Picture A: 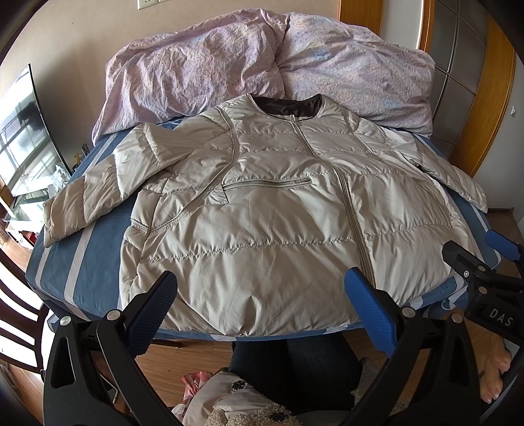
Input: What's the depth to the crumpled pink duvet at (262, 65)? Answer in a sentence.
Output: Along the camera's viewing axis, the crumpled pink duvet at (262, 65) is 44.9 cm out.
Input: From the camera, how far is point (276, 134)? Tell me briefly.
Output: Along the camera's viewing axis, point (276, 134) is 40.8 cm out.
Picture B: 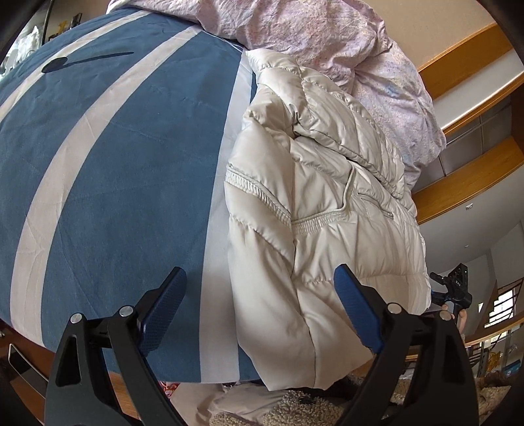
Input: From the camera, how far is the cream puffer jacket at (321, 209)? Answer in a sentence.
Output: The range from the camera to the cream puffer jacket at (321, 209) is 16.8 cm.
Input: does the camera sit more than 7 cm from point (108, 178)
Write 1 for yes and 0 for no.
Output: 1
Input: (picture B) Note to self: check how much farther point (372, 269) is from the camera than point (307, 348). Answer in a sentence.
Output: Point (372, 269) sits deeper in the scene than point (307, 348), by 7.1 cm.
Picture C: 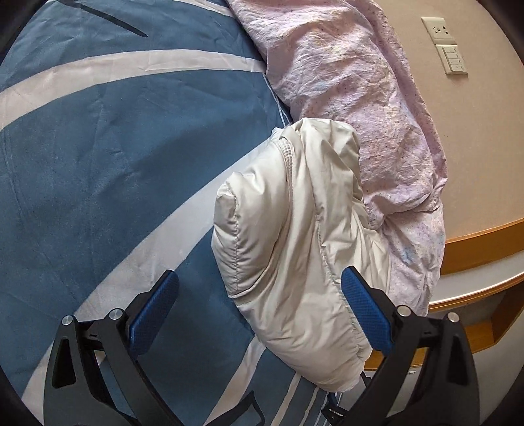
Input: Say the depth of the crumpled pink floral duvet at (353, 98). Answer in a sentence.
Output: The crumpled pink floral duvet at (353, 98) lies at roughly 26.8 cm from the camera.
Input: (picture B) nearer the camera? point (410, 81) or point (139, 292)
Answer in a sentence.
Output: Between point (410, 81) and point (139, 292), the one that comes first in depth is point (139, 292).
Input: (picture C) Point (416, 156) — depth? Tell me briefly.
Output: Point (416, 156) appears at a camera distance of 31.7 cm.
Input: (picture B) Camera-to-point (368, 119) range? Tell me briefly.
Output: Point (368, 119) lies at roughly 29.9 cm from the camera.
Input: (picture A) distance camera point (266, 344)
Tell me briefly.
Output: The scene depth at point (266, 344) is 38.4 cm.
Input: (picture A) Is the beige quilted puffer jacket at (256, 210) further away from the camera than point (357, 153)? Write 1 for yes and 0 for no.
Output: 0
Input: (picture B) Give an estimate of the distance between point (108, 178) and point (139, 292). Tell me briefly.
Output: Straight-line distance, point (108, 178) to point (139, 292): 7.7 cm.
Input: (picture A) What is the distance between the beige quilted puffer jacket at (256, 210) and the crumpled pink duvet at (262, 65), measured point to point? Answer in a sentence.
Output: The actual distance between the beige quilted puffer jacket at (256, 210) and the crumpled pink duvet at (262, 65) is close to 45.9 cm.
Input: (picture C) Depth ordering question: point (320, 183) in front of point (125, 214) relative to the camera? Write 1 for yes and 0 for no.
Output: 0
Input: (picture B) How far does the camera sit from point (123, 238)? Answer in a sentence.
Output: Seen from the camera, point (123, 238) lies at a depth of 10.1 cm.
